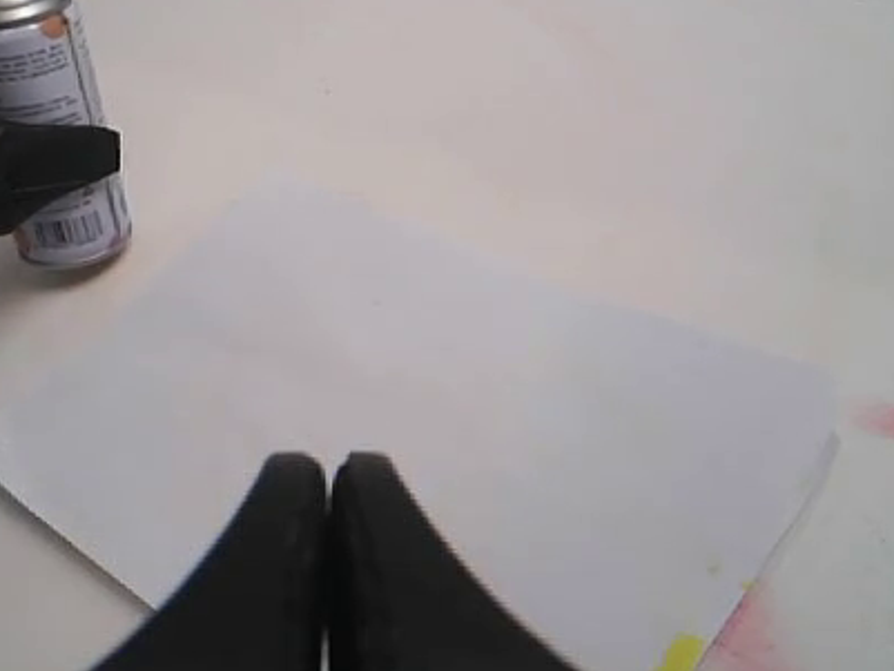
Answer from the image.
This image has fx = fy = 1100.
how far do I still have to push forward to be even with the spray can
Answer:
39.1 centimeters
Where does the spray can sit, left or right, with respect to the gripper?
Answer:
left
